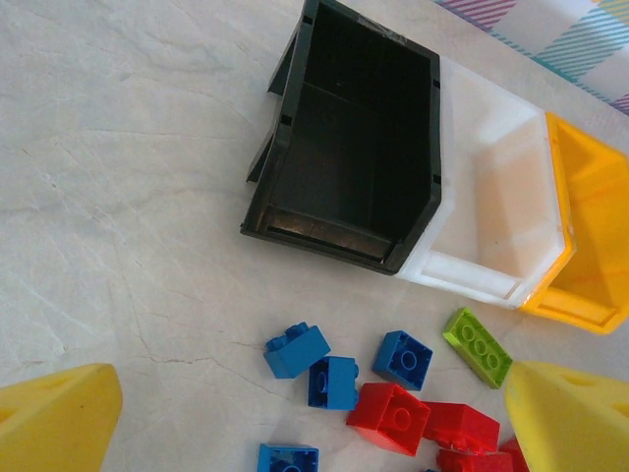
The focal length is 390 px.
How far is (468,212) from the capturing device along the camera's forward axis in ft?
1.25

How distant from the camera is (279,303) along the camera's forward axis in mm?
275

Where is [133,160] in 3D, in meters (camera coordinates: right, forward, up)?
(-0.122, 0.267, 0.053)

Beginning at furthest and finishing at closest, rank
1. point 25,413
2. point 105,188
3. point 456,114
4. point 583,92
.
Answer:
point 583,92
point 456,114
point 105,188
point 25,413

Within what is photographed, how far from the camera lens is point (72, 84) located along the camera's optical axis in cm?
26.7

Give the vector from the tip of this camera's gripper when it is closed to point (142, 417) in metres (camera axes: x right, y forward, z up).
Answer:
(-0.097, 0.127, -0.068)

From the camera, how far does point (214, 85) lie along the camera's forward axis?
12.36 inches

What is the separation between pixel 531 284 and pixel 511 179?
10.3cm

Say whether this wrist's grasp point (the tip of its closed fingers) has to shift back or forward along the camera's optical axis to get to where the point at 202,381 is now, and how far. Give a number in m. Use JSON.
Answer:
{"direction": "forward", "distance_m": 0.146}

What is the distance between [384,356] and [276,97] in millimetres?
230

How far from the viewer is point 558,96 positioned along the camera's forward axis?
536 millimetres

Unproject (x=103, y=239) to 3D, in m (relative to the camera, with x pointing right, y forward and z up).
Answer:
(-0.130, 0.243, -0.001)

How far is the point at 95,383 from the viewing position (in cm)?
8.3

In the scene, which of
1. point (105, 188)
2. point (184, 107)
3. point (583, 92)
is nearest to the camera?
point (105, 188)

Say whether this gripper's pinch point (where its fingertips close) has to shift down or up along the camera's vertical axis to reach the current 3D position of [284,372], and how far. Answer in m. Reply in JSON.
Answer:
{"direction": "down", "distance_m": 0.048}

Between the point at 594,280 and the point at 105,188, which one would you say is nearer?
the point at 105,188

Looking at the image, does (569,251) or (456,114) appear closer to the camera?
(569,251)

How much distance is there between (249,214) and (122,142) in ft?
0.35

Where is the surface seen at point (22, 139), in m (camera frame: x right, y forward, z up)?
(-0.182, 0.242, 0.062)

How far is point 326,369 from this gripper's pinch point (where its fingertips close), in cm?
16.9

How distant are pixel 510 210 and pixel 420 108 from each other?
0.13 meters

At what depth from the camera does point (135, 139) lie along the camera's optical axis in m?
0.27

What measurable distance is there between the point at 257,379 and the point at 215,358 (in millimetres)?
31

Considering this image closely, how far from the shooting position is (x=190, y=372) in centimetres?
23.8

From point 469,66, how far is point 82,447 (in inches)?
20.77

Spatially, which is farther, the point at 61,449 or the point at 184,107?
the point at 184,107

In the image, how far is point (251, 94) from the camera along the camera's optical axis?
325 millimetres
